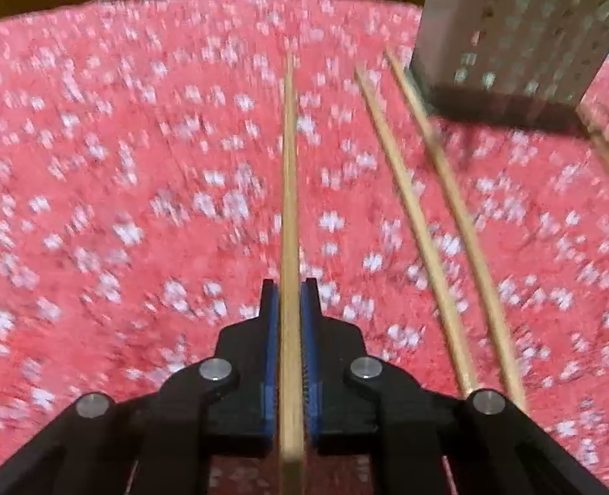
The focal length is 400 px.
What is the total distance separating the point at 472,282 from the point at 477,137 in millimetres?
105

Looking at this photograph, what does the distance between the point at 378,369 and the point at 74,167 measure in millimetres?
185

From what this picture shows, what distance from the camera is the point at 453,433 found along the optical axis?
0.226 ft

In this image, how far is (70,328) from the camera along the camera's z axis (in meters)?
0.140

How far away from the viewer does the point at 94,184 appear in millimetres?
179

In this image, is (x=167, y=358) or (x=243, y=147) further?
(x=243, y=147)

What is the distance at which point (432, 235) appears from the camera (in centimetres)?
18.2

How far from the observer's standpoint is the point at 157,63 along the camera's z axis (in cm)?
23.9

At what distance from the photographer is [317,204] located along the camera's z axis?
0.613 ft

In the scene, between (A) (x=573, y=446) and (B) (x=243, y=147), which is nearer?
(A) (x=573, y=446)

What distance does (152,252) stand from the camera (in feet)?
0.537

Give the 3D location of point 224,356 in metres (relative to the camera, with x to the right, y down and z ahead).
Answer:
(-0.017, 0.024, 0.085)

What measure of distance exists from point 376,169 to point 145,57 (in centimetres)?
18.1

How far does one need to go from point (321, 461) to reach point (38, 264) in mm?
144

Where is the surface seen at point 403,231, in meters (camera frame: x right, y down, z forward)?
(0.046, -0.007, 0.182)

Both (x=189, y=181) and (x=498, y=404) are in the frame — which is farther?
(x=189, y=181)

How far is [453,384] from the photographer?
14.5cm
